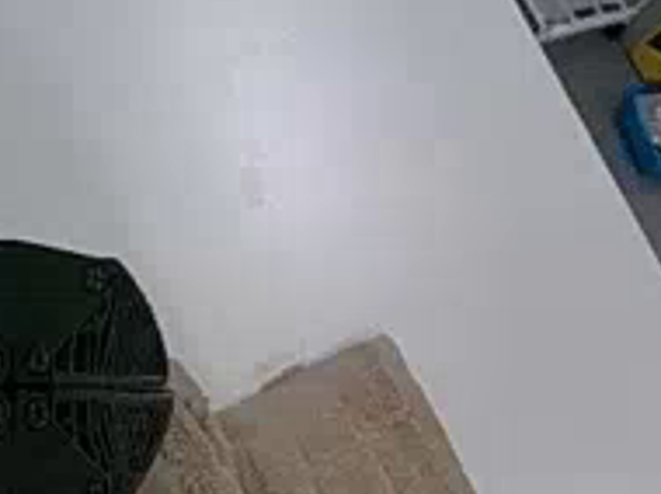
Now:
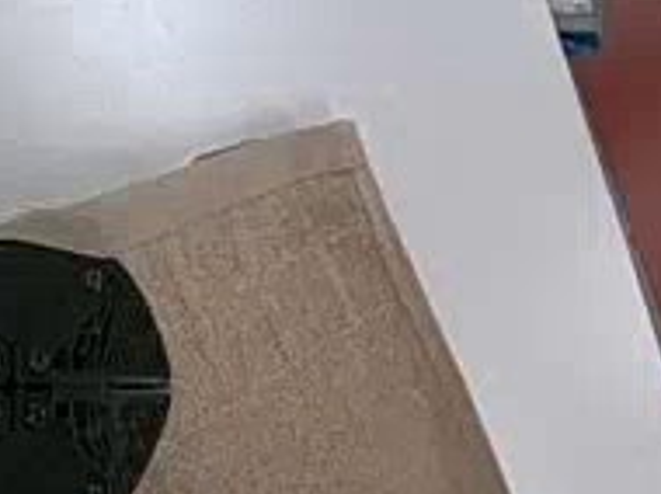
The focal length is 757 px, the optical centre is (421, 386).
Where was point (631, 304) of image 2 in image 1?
out of view
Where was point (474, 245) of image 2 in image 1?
[601, 456]
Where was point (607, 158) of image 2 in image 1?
out of view
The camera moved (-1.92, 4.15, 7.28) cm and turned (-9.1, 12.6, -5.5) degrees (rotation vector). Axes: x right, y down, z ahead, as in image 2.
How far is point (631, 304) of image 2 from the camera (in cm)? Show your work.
Match in image 1: out of view, so can't triangulate
Depth ≈ 43.5 cm
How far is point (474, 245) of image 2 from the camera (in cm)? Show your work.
Match in image 1: (601, 456)
Lens distortion: small
Corrected for the turn = (601, 456) rotated by (9.1, -12.6, 5.5) degrees = (429, 343)
Parallax in y = 343 − 245 = 98 px
Pixels from centre = 343 − 386 = -43 px
Depth = (focal length × move down − pixels from centre × move ahead) / parallax = (757 × 4.15 − (-43) × 7.28) / 98 = (3141.55 − (-313.04)) / 98 = 3454.59 / 98 = 35.3 cm
